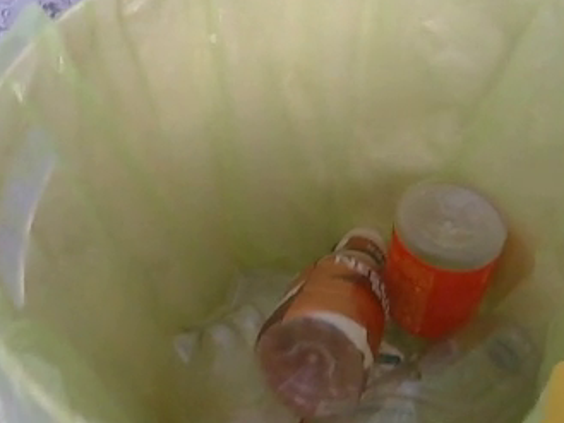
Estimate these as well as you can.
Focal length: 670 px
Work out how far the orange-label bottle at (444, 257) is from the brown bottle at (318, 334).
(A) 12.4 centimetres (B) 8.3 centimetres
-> B
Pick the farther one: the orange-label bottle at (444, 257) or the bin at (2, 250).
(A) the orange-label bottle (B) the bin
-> A
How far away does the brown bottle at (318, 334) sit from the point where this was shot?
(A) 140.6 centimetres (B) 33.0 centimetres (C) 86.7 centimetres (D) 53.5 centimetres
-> B
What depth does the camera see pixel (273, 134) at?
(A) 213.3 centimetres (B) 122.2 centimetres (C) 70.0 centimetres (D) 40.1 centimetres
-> D
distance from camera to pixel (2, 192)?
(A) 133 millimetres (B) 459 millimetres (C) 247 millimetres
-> C
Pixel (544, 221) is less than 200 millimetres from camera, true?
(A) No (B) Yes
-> A
